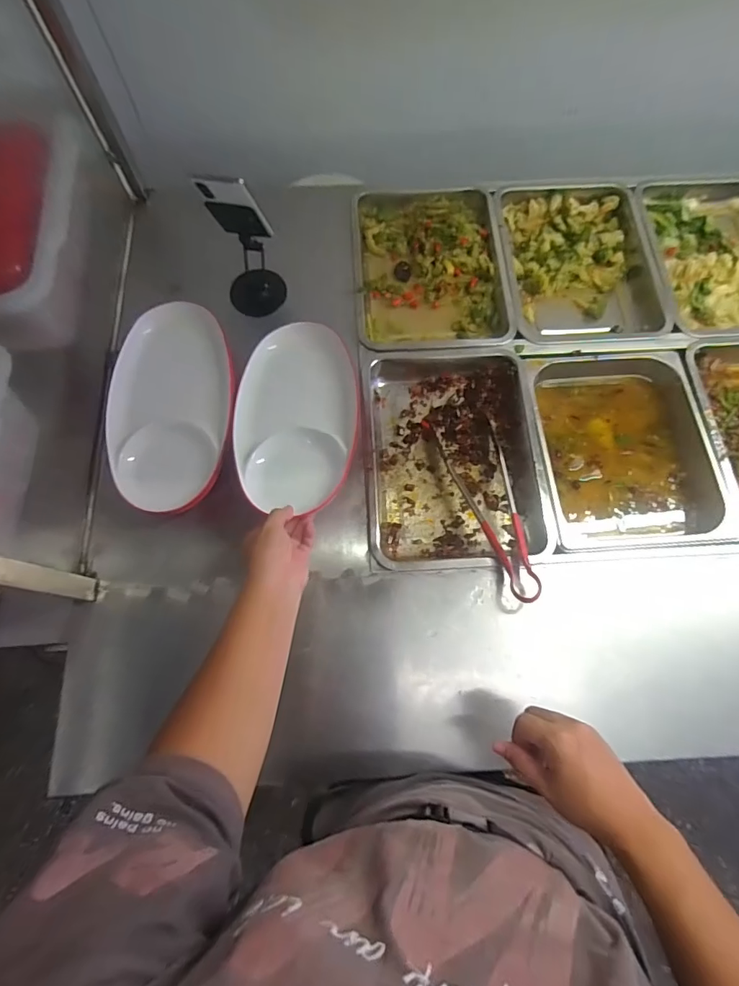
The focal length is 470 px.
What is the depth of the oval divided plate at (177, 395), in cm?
68.4
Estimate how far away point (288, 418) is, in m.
0.64
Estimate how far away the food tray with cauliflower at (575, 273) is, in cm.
85.4
